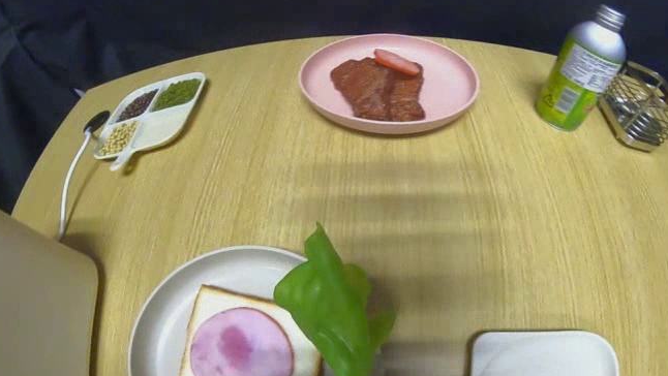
Prompt: Depth estimate for the bread seen at x=247, y=357, please.
Response: Around 8.1 inches.

Prompt: Depth estimate for the plate seen at x=159, y=357, please.
Response: Around 8.9 inches.

Prompt: Depth estimate for the table seen at x=517, y=213, please.
Response: Around 11.2 inches.

Prompt: Depth estimate for pixel x=499, y=231, please.
Response: Around 10.8 inches.

